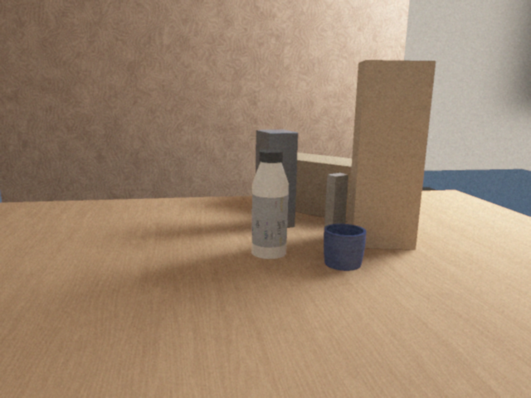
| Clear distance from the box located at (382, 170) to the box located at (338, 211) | 0.4 cm |
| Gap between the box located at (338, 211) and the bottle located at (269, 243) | 8.4 cm |
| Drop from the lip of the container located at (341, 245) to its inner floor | 3.9 cm |
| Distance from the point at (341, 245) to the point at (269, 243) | 9.2 cm |
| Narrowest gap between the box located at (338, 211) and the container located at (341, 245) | 6.6 cm |
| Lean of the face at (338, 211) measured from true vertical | 0° |
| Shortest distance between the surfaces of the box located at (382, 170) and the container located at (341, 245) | 3.7 cm |
